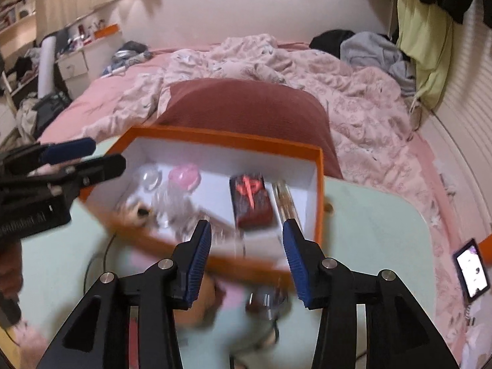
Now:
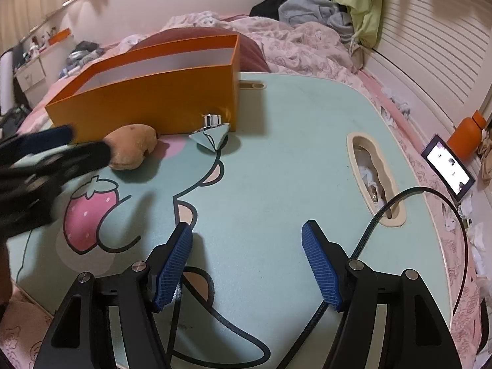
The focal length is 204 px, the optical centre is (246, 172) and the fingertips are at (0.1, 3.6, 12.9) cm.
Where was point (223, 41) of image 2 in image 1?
[303, 151]
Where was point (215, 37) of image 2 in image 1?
[294, 145]
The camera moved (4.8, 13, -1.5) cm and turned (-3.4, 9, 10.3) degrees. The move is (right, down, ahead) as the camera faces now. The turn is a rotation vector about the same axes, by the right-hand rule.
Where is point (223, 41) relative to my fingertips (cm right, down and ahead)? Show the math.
Same point in image 1: (303, 151)
Lens distortion: too large to triangulate
Estimated depth ≈ 22.5 cm
Right of the camera ≈ -3.0 cm
Down from the camera ≈ -17.1 cm
Offset = (right, down, depth) − fingertips = (-3.0, -17.1, 22.5) − (0.1, 3.6, 12.9) = (-3.1, -20.7, 9.6) cm
Between the fingers? no
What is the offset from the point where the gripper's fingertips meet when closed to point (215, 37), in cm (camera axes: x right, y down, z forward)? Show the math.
Same point in image 1: (294, 145)
Lens distortion: too large to triangulate
Estimated depth ≈ 22.0 cm
Right of the camera ≈ -4.0 cm
Down from the camera ≈ -17.5 cm
Offset = (right, down, depth) − fingertips = (-4.0, -17.5, 22.0) − (0.1, 3.6, 12.9) = (-4.1, -21.1, 9.1) cm
Between the fingers? no
